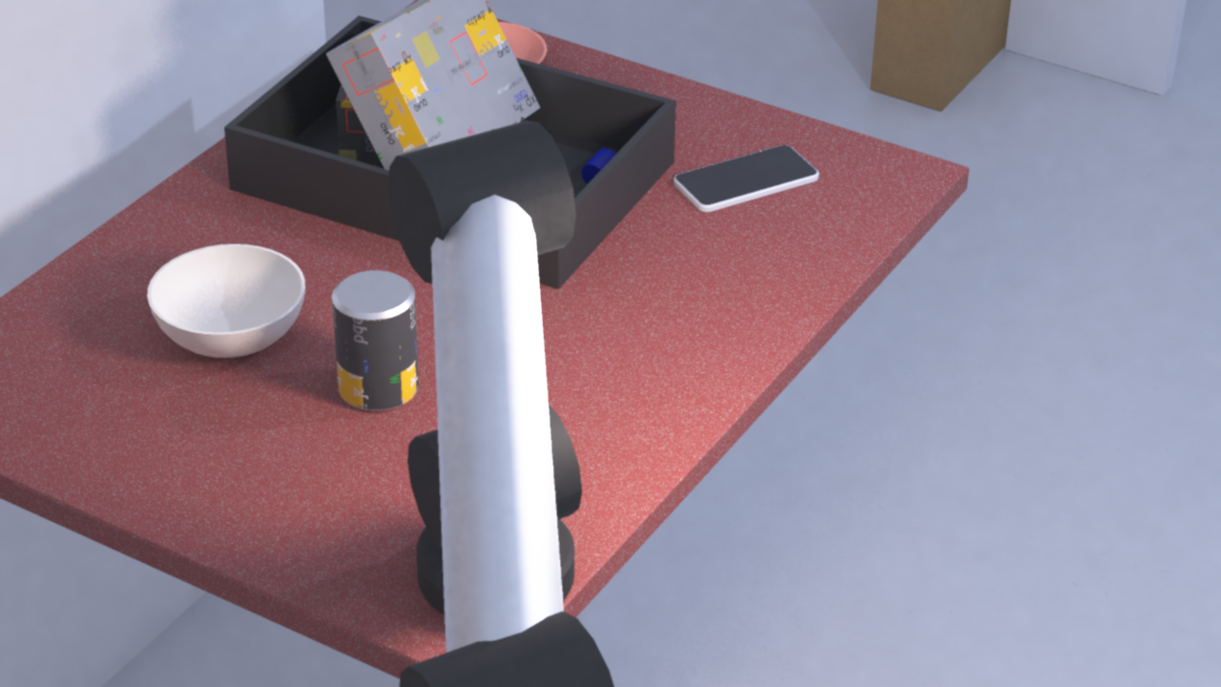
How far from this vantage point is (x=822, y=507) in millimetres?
3375

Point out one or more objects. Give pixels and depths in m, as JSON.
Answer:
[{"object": "can", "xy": [376, 341], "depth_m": 2.235}, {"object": "box", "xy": [432, 76], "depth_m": 2.508}]

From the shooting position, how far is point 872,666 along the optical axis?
3.129 meters

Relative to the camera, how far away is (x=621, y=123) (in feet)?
8.615

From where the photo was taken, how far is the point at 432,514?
6.686ft

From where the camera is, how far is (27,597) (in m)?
2.888

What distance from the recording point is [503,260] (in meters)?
1.810

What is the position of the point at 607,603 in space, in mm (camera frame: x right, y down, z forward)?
(-4, 332, 3216)

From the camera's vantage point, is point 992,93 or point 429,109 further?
point 992,93

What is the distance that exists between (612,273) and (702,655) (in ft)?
2.696

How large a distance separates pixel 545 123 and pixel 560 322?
347 millimetres

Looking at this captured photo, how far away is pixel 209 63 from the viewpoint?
286.2 cm

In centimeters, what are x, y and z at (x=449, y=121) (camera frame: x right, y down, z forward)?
(-16.0, -22.1, 251.0)

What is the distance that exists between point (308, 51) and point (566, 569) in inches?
45.18

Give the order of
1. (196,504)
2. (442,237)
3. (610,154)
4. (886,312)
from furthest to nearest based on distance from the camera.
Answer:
(886,312) > (610,154) > (196,504) > (442,237)

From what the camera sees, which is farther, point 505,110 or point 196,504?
point 505,110

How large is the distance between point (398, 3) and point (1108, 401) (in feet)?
5.145

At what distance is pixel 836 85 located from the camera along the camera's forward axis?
426.4cm
